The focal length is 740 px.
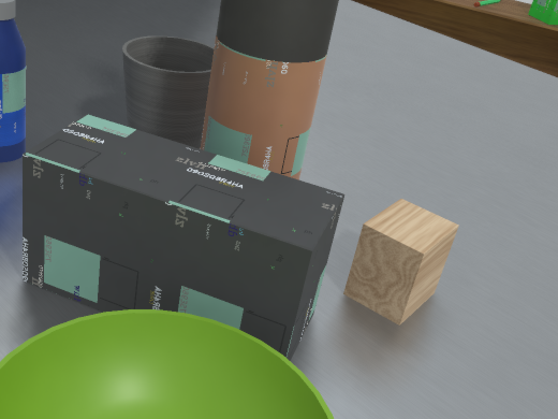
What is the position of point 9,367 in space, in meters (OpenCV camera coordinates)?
(-0.129, 0.076, 0.344)

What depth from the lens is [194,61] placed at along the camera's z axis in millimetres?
643

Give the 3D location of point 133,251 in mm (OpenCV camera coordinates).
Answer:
(-86, 25, 430)

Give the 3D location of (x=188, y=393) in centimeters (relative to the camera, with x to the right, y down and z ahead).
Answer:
(-4.9, 9.9, 39.4)

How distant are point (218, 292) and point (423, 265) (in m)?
0.145

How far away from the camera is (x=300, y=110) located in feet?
1.632

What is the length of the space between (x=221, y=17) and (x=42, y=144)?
0.467 feet

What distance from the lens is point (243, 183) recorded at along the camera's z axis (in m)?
0.441

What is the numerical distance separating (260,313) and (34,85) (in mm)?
443

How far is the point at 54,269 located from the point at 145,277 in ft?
0.217

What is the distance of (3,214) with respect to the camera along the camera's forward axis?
0.533 meters

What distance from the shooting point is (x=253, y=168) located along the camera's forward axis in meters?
0.460

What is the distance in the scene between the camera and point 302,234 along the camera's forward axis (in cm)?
40.2

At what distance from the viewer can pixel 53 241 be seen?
1.467 ft

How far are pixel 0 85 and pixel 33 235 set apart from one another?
17.3 centimetres

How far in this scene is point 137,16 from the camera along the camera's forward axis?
996 mm

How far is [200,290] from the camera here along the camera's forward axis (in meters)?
0.427
